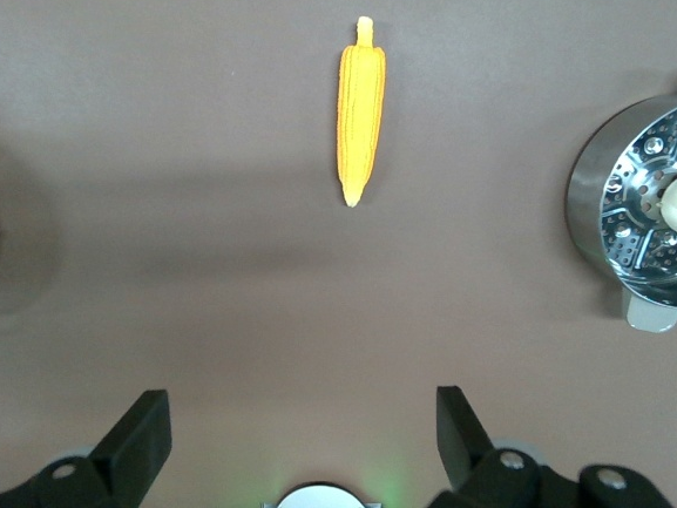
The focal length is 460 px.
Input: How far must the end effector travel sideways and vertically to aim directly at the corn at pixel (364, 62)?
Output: 1.8 inches right; 7.8 inches up
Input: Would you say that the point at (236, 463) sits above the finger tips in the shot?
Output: no
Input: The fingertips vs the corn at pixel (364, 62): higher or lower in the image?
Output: lower
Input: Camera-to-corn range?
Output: 19.1 inches
